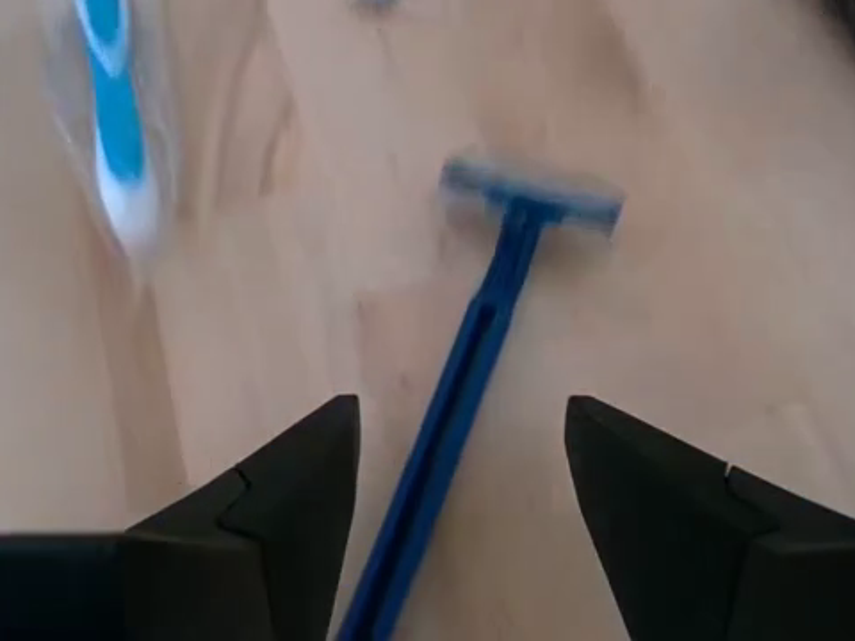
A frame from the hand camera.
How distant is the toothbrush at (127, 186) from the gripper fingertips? The gap is 10.3 cm.
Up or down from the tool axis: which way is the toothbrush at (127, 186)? It's up.
